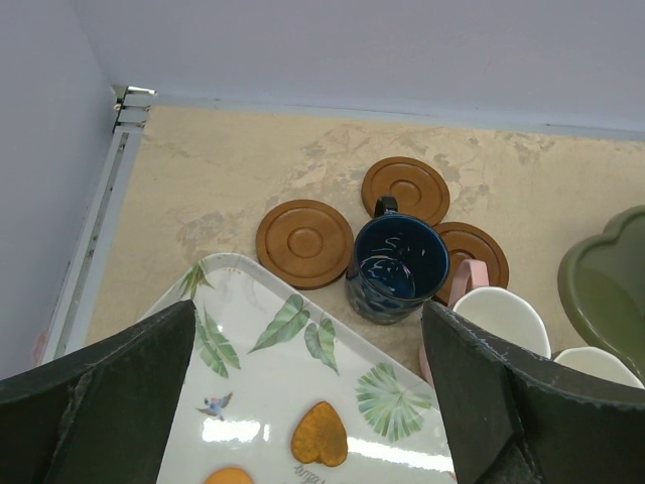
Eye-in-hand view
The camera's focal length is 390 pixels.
1. Distance of the point at (368,380) from the lens? No need to be exact.
Around 38cm.
2. Relative to the camera, is the point at (494,301) nearer than the point at (370,354)? (yes/no)
Yes.
3. In this picture, how far from the camera is the point at (584,309)? No need to be exact.
Around 43cm.
4. Distance of the point at (212,45) from camera < 70cm? (yes/no)
Yes.
